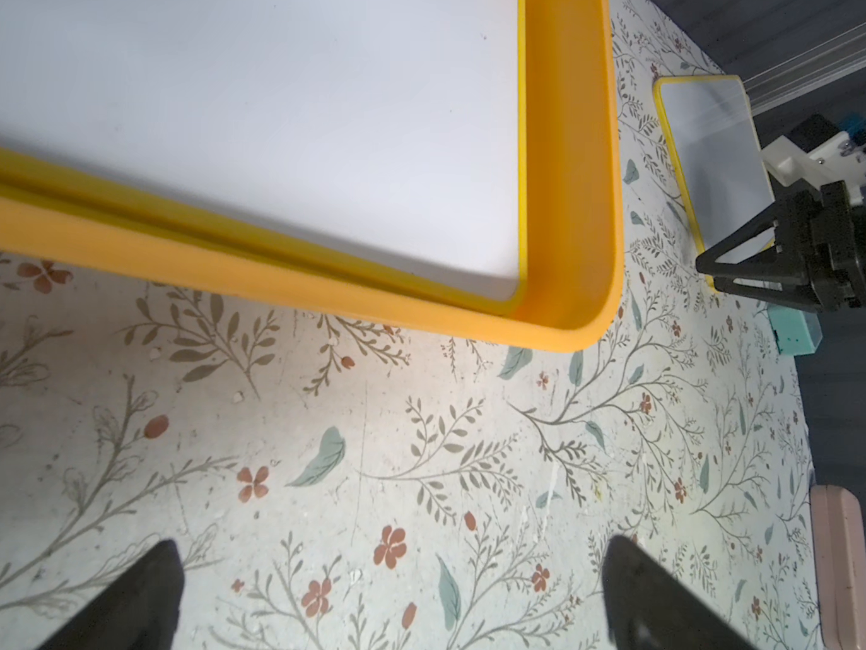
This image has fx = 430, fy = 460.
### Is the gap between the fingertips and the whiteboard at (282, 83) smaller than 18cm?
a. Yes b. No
a

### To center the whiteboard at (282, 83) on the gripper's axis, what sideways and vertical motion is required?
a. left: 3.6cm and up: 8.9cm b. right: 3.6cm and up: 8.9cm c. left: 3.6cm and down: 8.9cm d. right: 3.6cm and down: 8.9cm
a

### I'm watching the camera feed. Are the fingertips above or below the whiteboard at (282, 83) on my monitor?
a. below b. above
a

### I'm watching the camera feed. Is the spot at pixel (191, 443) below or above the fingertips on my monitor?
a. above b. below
a

